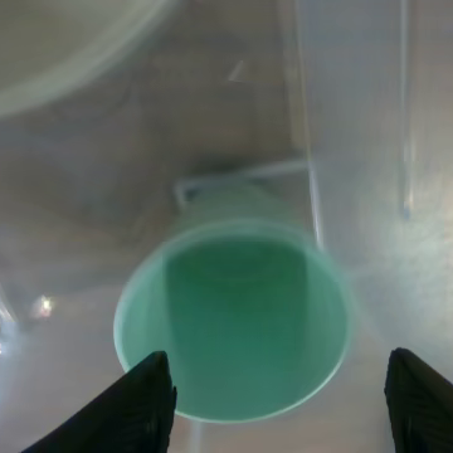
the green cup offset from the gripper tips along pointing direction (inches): 4.6
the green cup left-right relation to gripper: left
